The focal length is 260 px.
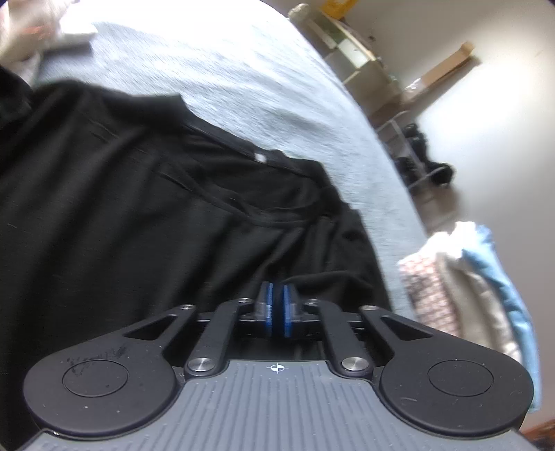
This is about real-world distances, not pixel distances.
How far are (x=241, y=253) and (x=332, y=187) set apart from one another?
0.528 ft

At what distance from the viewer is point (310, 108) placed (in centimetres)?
40.4

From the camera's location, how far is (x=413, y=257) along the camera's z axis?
344 millimetres

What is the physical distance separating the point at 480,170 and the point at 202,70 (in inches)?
60.97

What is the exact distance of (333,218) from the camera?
0.934ft

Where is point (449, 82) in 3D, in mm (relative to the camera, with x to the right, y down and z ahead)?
(1118, -950, 1219)

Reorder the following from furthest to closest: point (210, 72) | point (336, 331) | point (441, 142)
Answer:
point (441, 142) > point (210, 72) > point (336, 331)

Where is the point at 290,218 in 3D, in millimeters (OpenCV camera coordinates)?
(11, -8, 226)

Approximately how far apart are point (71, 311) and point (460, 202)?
1.653m

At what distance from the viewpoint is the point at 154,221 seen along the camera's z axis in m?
0.147

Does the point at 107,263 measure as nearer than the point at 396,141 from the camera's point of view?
Yes

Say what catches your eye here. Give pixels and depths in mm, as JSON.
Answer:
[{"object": "black T-shirt", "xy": [146, 215], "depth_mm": 144}, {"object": "grey bedspread", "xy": [264, 90], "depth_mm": 328}]

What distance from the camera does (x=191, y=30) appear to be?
29.1 cm

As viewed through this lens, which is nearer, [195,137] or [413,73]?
[195,137]

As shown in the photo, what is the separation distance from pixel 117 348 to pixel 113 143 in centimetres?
14.0

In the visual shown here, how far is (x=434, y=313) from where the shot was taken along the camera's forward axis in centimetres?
31.1

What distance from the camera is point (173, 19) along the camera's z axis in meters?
0.275

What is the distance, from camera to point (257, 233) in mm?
198
